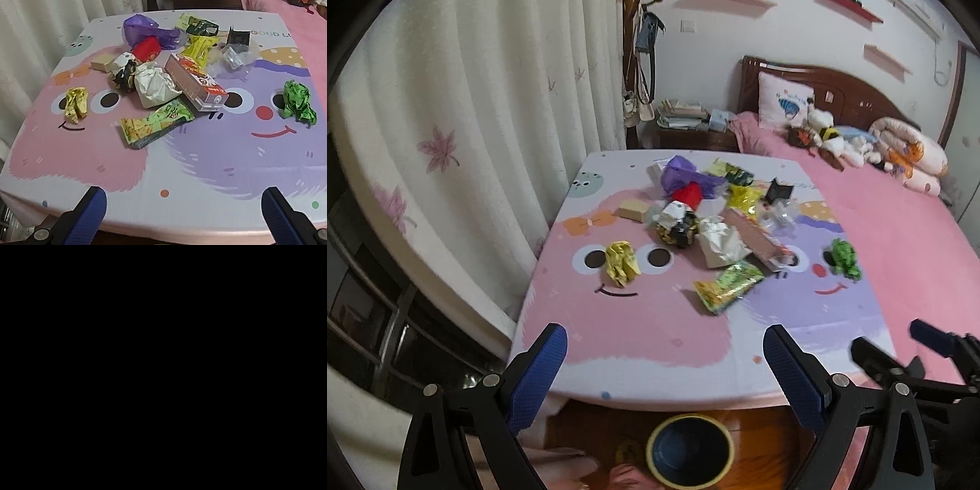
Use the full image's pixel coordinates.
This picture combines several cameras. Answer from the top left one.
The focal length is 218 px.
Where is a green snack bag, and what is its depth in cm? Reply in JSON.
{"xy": [154, 121], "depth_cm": 41.9}
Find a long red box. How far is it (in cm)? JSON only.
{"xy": [196, 80], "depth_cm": 42.9}
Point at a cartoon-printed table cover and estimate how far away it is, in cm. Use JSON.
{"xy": [212, 172], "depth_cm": 37.9}
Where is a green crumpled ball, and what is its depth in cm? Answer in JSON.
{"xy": [298, 102], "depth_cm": 41.4}
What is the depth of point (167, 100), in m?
0.45
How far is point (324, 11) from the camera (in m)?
1.06
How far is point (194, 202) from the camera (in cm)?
35.0
